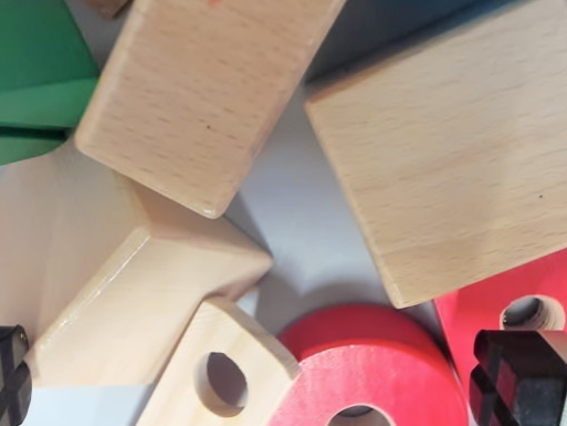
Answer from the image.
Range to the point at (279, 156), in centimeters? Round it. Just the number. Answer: 12
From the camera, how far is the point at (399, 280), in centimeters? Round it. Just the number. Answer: 11
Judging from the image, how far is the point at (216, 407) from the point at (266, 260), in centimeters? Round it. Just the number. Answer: 3
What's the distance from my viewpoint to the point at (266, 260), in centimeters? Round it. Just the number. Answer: 12
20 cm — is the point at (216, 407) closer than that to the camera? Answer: yes
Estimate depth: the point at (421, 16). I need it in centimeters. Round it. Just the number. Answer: 11
